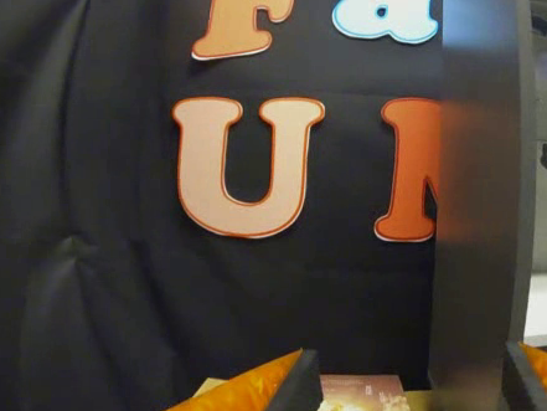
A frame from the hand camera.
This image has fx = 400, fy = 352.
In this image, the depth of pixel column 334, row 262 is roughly 72 centimetres.
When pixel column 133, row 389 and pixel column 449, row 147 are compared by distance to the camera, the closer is pixel column 449, row 147.
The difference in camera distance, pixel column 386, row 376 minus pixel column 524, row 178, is 32 centimetres.
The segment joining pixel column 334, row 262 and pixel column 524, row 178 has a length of 49 centimetres.
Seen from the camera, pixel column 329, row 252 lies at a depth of 72 centimetres.
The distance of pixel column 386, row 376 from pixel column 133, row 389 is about 63 centimetres.
